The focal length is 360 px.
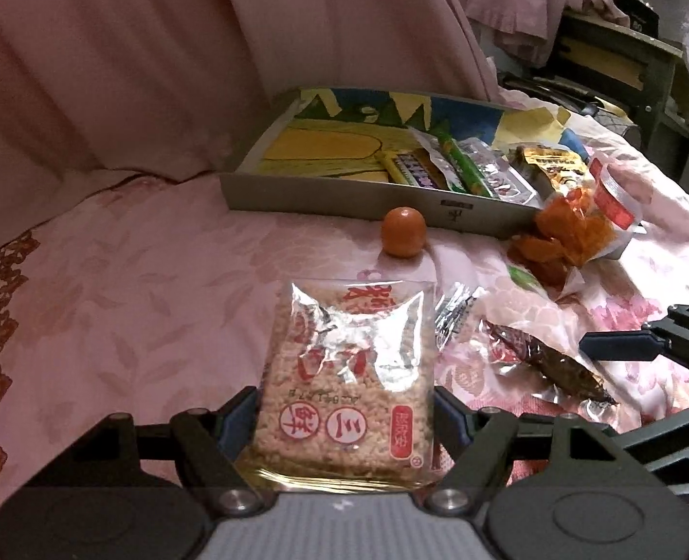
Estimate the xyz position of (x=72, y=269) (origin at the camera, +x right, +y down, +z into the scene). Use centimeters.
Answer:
(-19.5, -1.2, 20.6)

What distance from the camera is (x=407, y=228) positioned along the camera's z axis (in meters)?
0.22

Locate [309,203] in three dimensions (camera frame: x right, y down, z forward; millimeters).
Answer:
(-26, -58, 267)

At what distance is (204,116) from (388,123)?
0.23m

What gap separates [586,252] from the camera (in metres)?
0.21

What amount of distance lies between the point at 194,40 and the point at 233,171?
21.5 centimetres

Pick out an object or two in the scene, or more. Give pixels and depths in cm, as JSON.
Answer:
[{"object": "orange", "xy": [403, 230], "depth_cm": 22.4}, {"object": "puffed-rice packet", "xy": [346, 368], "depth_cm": 14.6}, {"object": "pink bedspread", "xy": [122, 286], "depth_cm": 19.9}]

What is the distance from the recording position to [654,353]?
0.465ft

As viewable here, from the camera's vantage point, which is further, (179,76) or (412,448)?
(179,76)

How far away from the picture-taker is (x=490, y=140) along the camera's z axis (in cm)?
39.3

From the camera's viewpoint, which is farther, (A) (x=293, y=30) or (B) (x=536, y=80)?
(B) (x=536, y=80)

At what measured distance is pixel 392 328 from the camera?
15.8 cm

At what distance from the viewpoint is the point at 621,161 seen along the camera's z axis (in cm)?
33.0

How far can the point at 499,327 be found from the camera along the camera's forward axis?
0.633 feet

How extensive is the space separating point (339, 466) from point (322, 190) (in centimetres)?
19.3

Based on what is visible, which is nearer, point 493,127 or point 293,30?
point 293,30

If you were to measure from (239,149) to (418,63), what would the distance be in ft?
0.89

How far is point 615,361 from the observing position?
17.8cm
